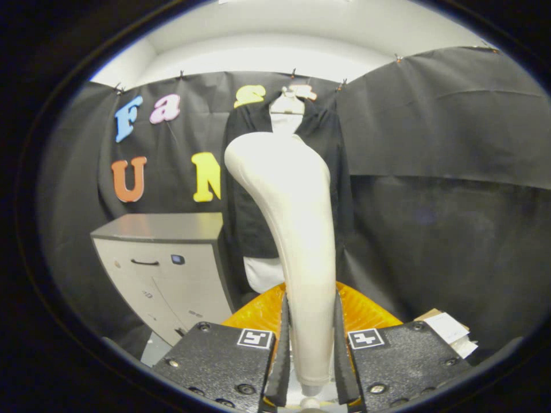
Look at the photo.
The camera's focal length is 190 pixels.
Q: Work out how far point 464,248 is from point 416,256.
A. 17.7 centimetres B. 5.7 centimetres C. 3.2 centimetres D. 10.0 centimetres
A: A
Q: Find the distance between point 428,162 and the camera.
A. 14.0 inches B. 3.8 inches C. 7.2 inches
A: A
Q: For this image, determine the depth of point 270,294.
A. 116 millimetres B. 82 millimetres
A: A
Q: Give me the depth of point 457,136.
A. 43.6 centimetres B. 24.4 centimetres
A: B
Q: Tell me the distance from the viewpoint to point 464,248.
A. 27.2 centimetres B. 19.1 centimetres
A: A
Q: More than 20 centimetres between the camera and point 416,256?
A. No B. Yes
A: B
